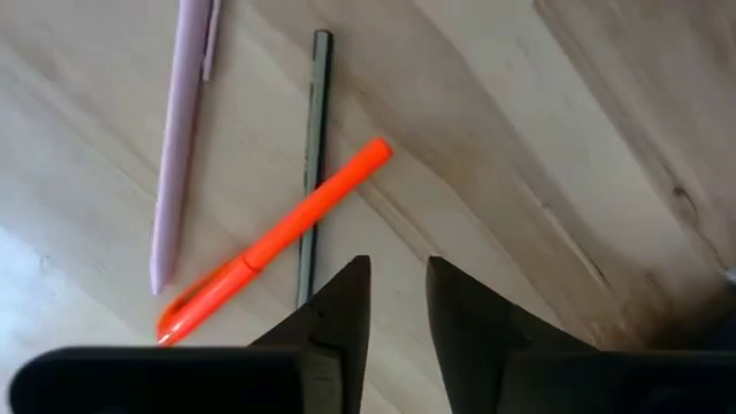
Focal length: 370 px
With y growing downward, would a filter keeping objects whose y is smaller than the y of the red-orange pen near <277, 239> keep the thin dark stick near <312, 161>?
(a) yes (b) no
-> a
Would moving the gripper right in the camera's view bring it closer to the red-orange pen near <277, 239>?
(a) yes (b) no
-> b
To narrow the gap between the thin dark stick near <312, 161> and the pink pen near <178, 137> by nudging only the pink pen near <178, 137>, which side of the pink pen near <178, 137> do you touch, right or left, in the camera's view?
(a) left (b) right
-> a
After a quarter turn clockwise of the image, which of the pink pen near <178, 137> or the red-orange pen near <277, 239> lies closer to the right edge?
(a) the pink pen (b) the red-orange pen
-> a
A gripper sweeps horizontally across the image from the right edge to the left edge. Which does it pass first, the pink pen near <178, 137> or the thin dark stick near <312, 161>?
(a) the pink pen (b) the thin dark stick
-> b
